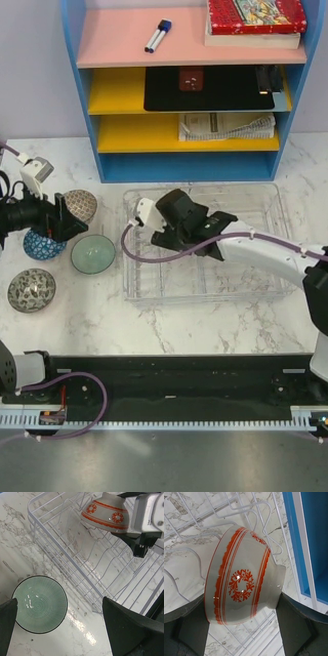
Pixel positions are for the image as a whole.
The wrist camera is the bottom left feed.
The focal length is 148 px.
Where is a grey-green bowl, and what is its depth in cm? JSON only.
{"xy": [39, 604], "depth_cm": 33.3}
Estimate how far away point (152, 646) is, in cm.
6.7
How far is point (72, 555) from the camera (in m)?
0.398
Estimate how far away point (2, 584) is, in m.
0.326
